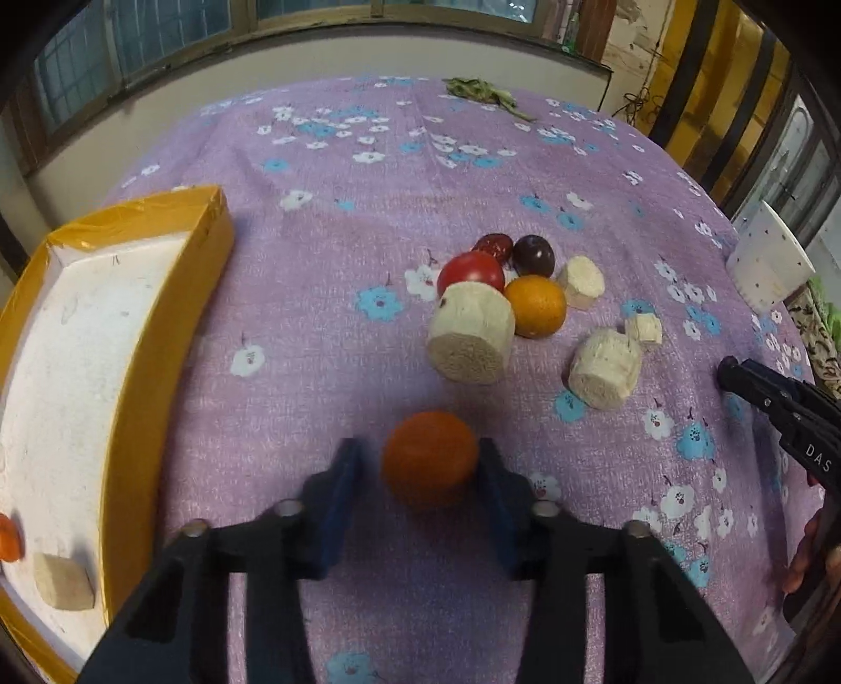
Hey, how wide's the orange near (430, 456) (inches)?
approx. 1 in
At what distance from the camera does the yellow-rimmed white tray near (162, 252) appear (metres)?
approx. 0.17 m
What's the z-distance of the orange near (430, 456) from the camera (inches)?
approx. 4 in
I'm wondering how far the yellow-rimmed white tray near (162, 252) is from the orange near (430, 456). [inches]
approx. 9 in
